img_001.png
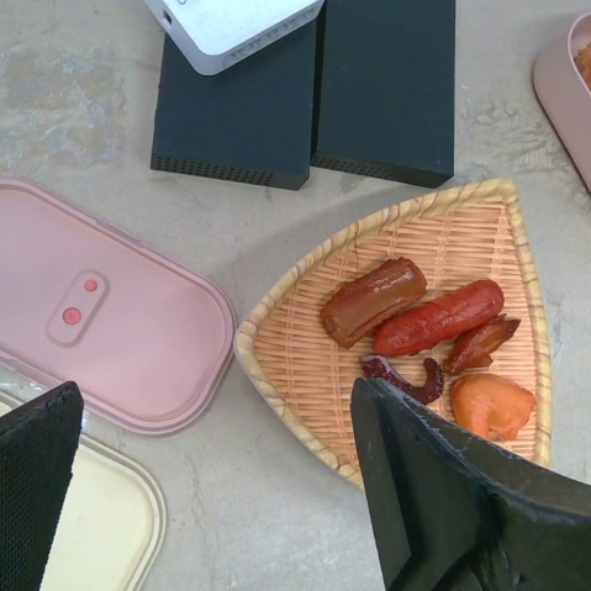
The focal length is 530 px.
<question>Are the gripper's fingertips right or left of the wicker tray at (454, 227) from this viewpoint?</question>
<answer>left</answer>
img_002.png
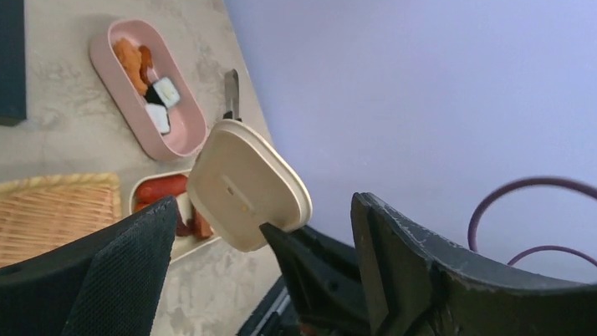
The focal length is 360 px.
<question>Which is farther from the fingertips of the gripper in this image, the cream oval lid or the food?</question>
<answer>the food</answer>
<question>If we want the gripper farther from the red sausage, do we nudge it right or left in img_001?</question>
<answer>left</answer>
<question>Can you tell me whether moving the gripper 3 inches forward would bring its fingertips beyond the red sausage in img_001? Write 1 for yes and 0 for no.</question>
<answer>0</answer>
